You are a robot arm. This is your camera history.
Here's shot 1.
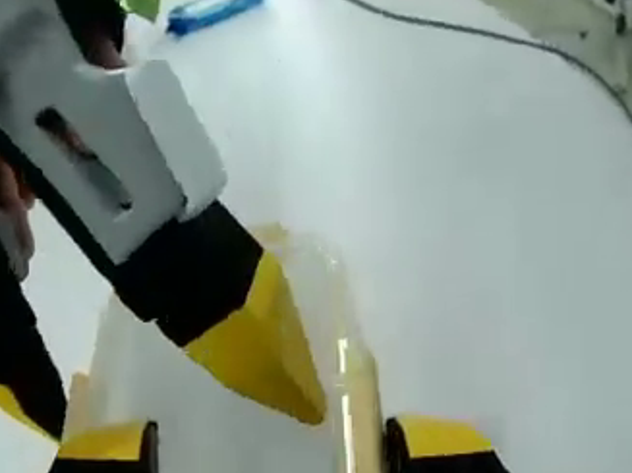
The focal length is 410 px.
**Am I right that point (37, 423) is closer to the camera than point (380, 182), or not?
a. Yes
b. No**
a

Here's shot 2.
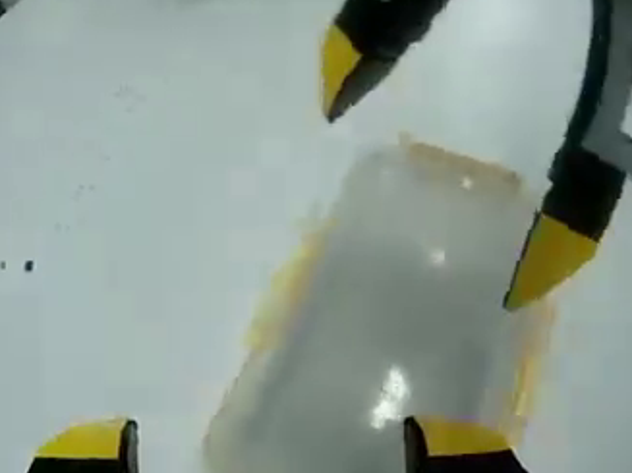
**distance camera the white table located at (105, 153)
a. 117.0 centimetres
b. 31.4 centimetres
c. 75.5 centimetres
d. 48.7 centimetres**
b

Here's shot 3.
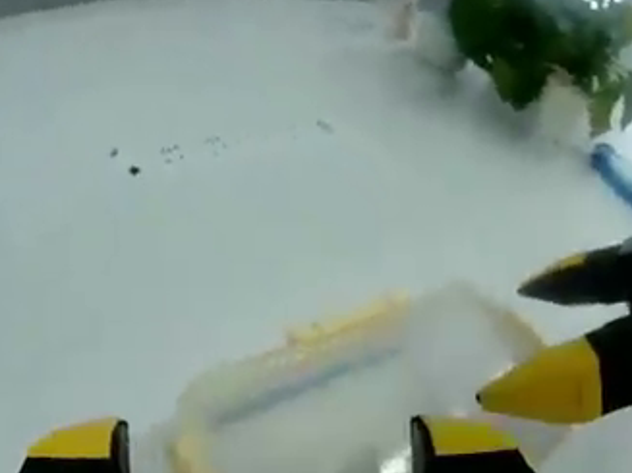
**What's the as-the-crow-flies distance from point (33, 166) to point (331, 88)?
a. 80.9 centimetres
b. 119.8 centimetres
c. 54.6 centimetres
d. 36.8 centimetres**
d

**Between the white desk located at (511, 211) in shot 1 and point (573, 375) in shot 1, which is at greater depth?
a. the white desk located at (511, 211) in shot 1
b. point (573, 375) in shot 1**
a

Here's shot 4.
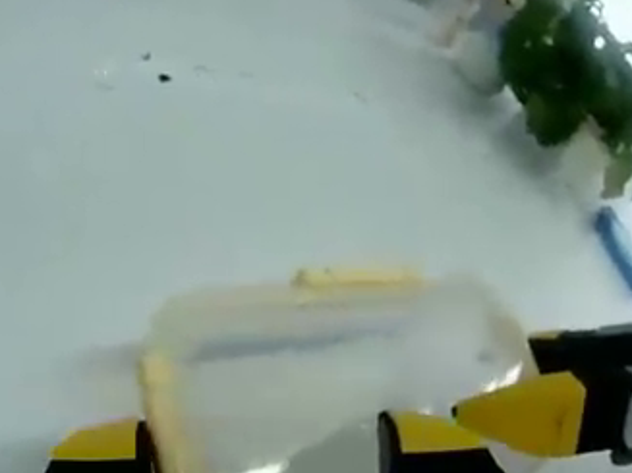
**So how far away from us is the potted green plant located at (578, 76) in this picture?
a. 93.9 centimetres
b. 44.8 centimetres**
b

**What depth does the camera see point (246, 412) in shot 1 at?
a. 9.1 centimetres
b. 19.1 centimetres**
b

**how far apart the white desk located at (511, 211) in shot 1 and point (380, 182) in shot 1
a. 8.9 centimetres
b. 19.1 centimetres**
a

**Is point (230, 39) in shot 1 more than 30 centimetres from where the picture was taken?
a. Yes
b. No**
a

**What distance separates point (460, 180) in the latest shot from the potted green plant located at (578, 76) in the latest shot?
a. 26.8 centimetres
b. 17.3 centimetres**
a

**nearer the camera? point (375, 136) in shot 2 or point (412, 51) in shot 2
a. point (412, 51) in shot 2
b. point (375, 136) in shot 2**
b

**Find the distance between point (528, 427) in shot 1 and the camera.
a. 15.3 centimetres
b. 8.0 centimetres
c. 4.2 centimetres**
a

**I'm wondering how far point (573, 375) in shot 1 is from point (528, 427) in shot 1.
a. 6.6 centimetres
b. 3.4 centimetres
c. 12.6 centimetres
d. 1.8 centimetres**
b

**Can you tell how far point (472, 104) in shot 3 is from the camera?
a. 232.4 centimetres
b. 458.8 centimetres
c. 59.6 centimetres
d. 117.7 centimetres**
c

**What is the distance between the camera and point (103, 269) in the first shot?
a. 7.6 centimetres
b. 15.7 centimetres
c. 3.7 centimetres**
a

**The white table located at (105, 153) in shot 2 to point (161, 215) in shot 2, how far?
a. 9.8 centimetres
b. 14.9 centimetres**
a

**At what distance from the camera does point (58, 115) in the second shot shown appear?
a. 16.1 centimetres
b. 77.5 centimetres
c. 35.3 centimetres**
c

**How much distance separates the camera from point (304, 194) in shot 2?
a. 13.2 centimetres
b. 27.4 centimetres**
b

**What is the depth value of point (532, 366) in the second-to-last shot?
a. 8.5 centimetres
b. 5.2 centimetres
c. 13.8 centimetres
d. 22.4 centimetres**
c

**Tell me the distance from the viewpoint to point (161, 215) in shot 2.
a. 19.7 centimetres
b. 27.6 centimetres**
b

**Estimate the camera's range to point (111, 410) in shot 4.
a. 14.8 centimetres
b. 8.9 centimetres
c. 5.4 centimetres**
a

